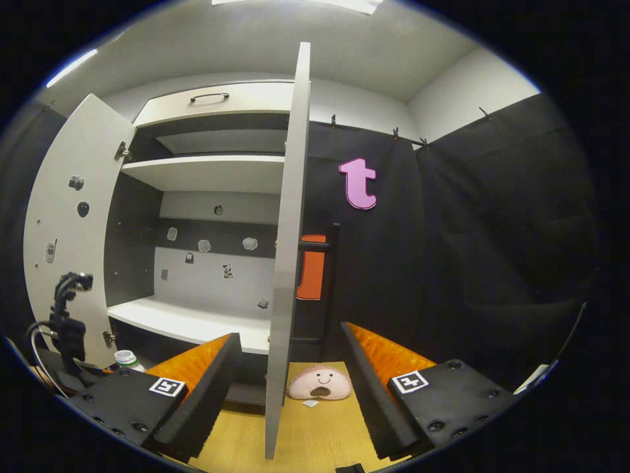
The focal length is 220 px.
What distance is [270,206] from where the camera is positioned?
72.9 cm

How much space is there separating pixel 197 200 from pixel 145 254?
0.309 m

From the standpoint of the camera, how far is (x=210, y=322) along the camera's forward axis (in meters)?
0.494

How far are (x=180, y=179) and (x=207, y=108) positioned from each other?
0.272 metres

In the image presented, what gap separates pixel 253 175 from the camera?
1.725 feet

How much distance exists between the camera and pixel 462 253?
856 mm

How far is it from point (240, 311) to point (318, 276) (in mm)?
396

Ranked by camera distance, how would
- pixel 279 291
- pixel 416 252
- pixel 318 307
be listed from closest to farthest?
pixel 279 291
pixel 318 307
pixel 416 252

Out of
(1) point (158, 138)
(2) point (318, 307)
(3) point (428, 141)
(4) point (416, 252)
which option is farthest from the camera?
(3) point (428, 141)

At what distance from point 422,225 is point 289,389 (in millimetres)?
1083

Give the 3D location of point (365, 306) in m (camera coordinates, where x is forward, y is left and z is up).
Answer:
(0.953, -0.257, -0.381)

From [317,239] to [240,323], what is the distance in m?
0.535

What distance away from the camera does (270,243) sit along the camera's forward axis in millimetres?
720

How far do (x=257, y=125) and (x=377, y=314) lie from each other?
103.3 cm

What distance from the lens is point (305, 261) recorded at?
919 millimetres

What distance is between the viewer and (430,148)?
1.100 m

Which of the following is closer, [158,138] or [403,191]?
[158,138]

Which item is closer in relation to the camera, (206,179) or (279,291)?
(279,291)

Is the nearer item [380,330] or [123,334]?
[123,334]

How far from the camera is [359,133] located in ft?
3.649

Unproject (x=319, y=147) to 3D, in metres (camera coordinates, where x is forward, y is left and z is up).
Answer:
(1.035, -0.040, 0.540)

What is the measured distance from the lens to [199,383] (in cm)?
6.5

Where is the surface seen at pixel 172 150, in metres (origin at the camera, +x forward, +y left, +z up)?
(0.627, 0.548, 0.402)
